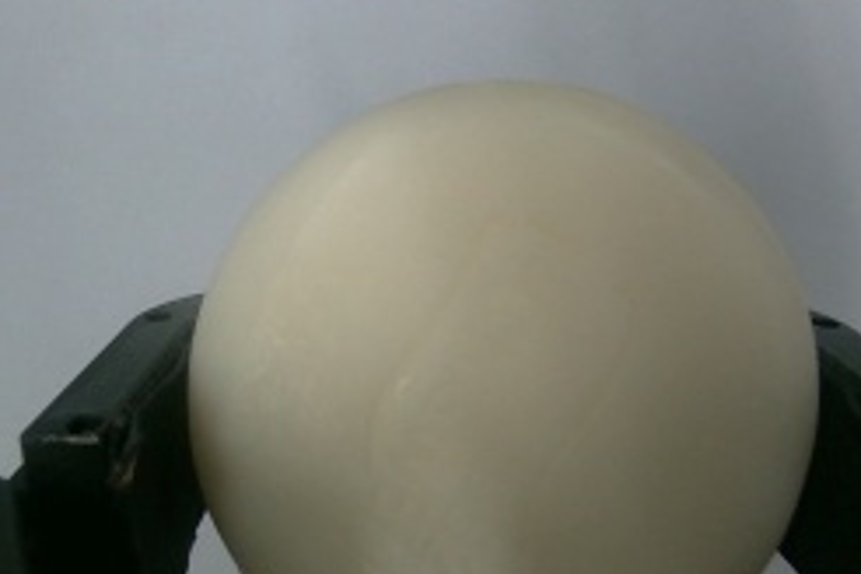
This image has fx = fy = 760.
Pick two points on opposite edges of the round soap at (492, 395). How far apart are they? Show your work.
Physical size ≈ 5.5 cm
Opposite edges: (190, 395), (813, 395)
Size in pixels = 813 - 190 = 623 px
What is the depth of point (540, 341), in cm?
5.9
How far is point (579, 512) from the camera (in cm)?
6.0
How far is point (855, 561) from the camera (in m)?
0.072
